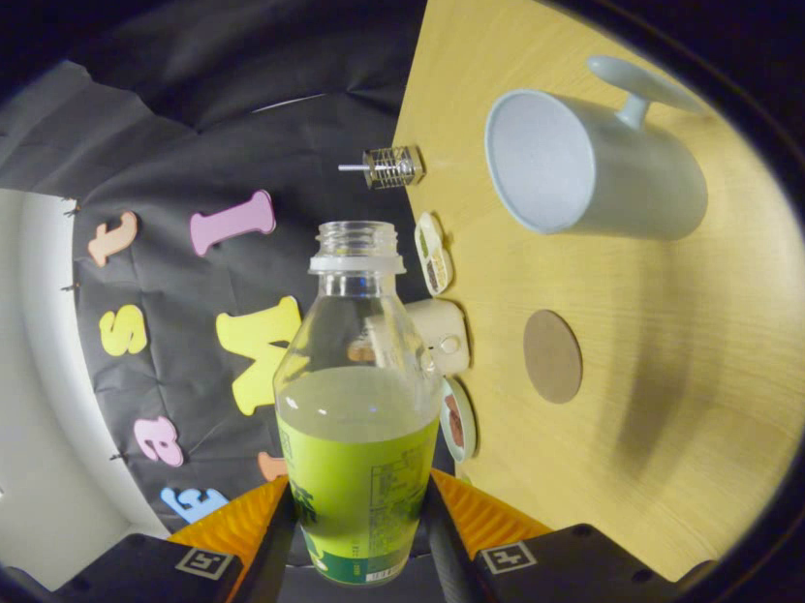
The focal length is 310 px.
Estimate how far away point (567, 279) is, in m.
0.222
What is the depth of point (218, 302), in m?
0.799
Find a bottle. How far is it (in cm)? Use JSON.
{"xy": [358, 380], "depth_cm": 9.1}
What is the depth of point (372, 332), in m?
0.094
